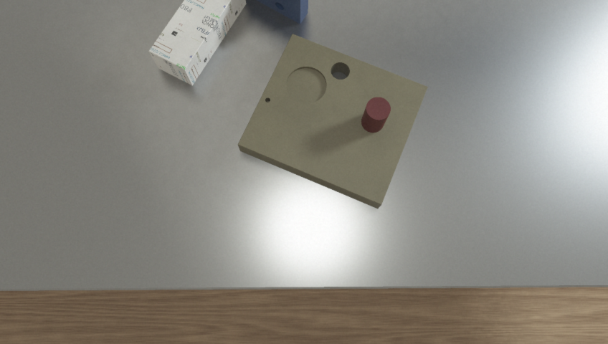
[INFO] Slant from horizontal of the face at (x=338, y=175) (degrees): 0
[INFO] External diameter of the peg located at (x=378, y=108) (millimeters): 27
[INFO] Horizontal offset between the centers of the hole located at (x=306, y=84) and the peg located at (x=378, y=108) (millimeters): 92
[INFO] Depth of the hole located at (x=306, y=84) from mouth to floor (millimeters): 4
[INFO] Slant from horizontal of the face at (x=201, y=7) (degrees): 0
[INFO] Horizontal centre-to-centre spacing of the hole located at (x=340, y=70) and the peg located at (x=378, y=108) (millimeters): 76
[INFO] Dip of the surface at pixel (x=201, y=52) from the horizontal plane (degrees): 89
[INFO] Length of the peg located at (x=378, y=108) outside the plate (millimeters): 42
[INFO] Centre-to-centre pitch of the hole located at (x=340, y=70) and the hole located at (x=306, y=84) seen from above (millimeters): 46
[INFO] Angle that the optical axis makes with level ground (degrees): 75
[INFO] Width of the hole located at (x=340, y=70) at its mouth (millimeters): 23
